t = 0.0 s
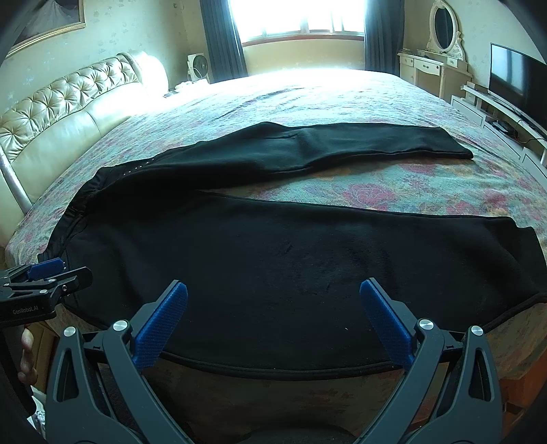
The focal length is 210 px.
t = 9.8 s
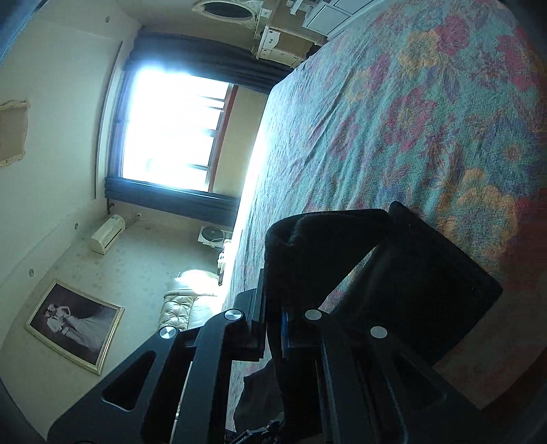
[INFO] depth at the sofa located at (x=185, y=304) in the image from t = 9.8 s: 1.733 m
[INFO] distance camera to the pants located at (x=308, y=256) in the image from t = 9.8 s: 0.145 m
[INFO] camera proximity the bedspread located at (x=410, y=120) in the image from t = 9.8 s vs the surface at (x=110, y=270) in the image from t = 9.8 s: The bedspread located at (x=410, y=120) in the image from t = 9.8 s
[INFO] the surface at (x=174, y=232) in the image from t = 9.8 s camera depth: 3.170 m
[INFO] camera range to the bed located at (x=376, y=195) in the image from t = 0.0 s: 0.248 m
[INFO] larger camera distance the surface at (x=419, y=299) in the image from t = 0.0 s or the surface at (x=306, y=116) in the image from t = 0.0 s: The surface at (x=306, y=116) in the image from t = 0.0 s
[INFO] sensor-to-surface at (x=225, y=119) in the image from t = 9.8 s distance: 2.792 m
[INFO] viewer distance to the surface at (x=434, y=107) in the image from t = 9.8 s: 0.130 m
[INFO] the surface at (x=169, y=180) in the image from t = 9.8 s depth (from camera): 3.074 m
